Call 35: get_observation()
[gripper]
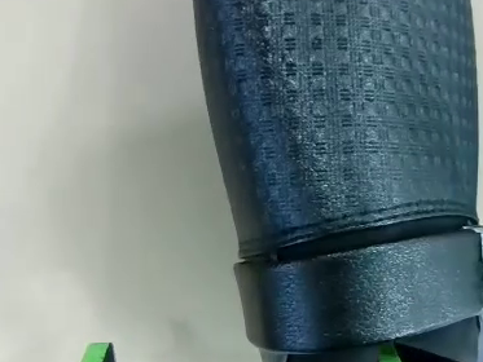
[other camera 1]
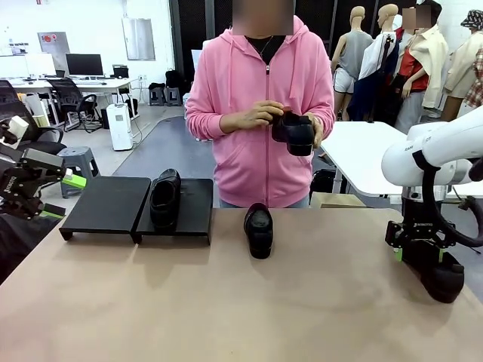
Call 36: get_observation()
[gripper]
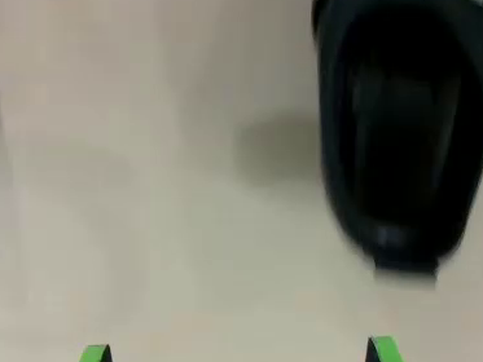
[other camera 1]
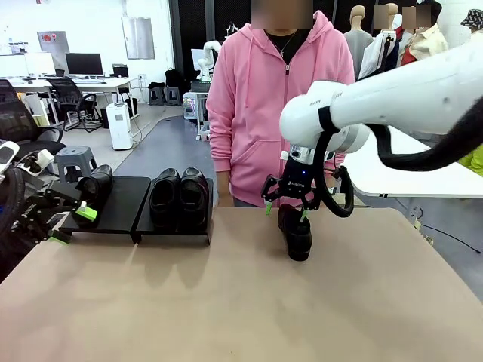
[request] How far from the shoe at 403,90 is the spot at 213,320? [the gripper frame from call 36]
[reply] ~22.4 centimetres.
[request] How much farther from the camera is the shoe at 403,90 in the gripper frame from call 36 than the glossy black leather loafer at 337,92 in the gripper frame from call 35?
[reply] 5.8 centimetres.
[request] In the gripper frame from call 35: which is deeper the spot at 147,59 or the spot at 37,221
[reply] The spot at 37,221.
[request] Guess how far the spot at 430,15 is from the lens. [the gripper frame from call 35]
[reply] ~11.1 centimetres.
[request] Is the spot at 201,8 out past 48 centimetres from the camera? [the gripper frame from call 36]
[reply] No.
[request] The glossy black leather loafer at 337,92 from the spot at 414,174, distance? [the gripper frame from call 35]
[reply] ~2.7 centimetres.
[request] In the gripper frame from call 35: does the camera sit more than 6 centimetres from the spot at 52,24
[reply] Yes.
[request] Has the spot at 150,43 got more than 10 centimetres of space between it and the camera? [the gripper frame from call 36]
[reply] Yes.
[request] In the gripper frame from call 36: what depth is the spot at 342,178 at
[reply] ~18.2 centimetres.
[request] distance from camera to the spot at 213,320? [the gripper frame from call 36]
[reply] ~32.8 centimetres.
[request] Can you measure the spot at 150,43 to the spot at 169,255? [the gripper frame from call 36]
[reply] ~14.1 centimetres.
